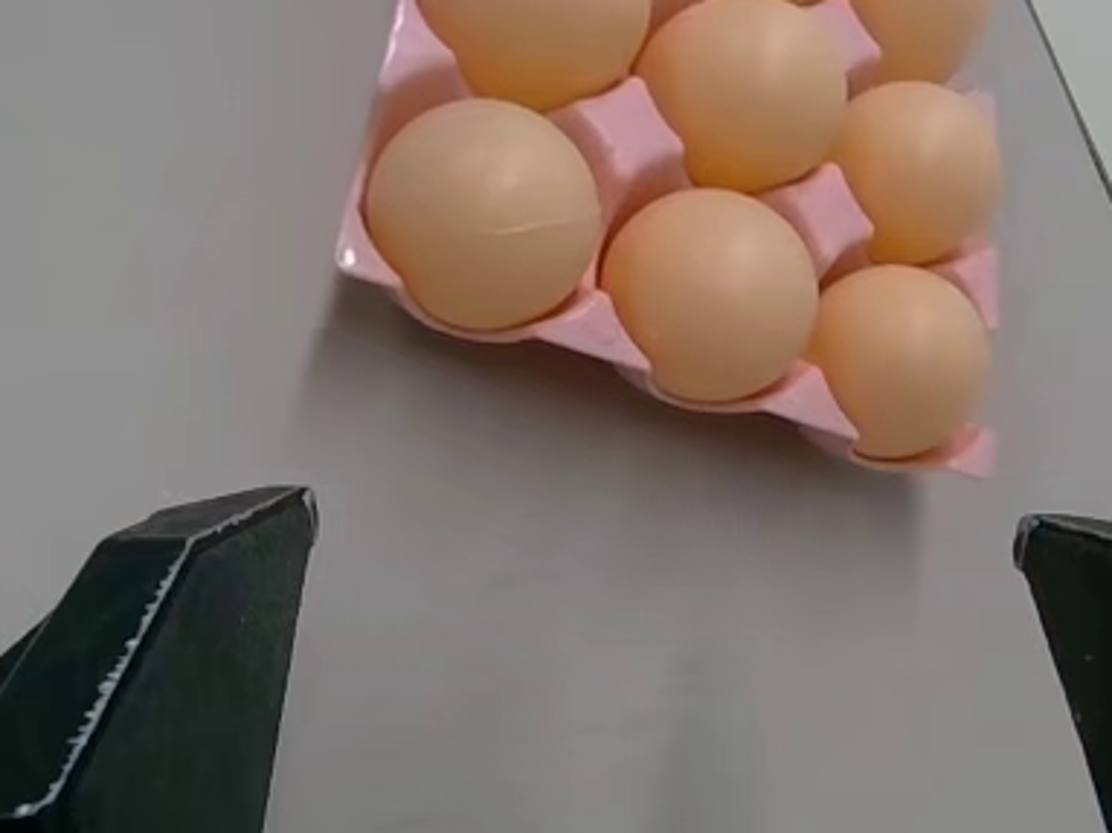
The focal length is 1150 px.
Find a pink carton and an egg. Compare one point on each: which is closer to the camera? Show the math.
Pink carton: pixel (637, 155), depth ≈ 21.4 cm
Egg: pixel (480, 204), depth ≈ 18.7 cm
Depths: 18.7 < 21.4
Closer: egg
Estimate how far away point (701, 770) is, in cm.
19.9
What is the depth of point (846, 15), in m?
0.25
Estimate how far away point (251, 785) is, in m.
0.09
